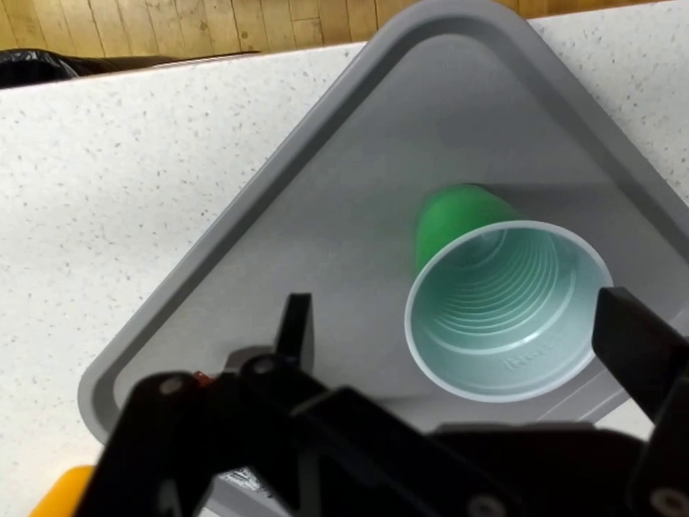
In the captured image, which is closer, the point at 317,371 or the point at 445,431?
the point at 445,431

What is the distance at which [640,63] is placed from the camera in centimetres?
30.4

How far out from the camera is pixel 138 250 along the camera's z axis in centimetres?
36.5

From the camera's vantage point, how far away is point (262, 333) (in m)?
0.388

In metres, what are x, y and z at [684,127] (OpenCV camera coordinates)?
(0.208, -0.080, 0.319)

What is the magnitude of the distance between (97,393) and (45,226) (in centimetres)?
13.3

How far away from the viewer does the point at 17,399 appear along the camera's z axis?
422 mm

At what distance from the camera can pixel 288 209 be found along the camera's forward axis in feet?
1.142

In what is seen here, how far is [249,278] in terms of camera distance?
37.0 cm

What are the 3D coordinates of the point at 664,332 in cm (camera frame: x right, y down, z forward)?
(7.9, 1.8, 12.8)

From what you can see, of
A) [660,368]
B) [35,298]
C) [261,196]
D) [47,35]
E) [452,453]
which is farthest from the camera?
[47,35]

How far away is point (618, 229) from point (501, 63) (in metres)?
0.137

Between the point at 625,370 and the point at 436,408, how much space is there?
28.5 centimetres

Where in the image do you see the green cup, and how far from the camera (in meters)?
(502,315), 0.295 meters

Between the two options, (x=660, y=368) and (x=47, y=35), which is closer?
(x=660, y=368)

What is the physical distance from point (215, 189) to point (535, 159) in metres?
0.205

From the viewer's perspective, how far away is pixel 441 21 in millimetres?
290

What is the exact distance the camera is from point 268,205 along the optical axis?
1.139 ft
